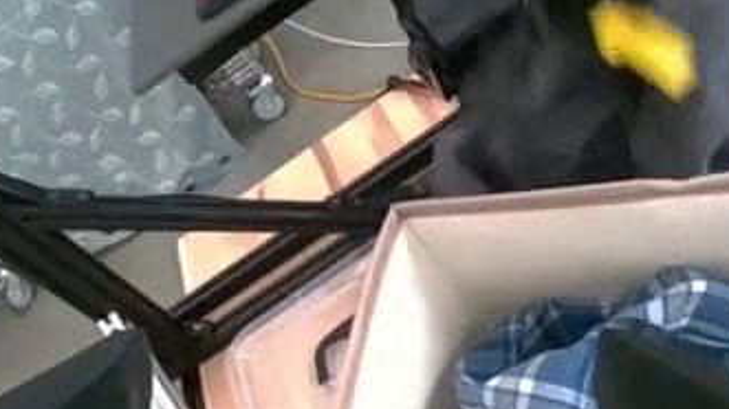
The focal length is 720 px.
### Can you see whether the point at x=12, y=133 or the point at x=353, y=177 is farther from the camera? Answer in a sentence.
As for the point at x=12, y=133 and the point at x=353, y=177, the farther away is the point at x=12, y=133.

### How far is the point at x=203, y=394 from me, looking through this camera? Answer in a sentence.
The depth of the point at x=203, y=394 is 0.64 metres.

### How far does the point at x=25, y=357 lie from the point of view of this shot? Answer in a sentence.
The point at x=25, y=357 is at a depth of 2.60 metres.

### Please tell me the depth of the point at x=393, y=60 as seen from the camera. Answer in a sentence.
The z-distance from the camera to the point at x=393, y=60 is 2.55 metres.

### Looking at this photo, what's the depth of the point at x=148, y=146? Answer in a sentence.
The estimated depth of the point at x=148, y=146 from the camera is 2.53 metres.

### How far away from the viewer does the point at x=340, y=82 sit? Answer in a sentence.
The distance between the camera and the point at x=340, y=82 comes out to 2.63 metres.

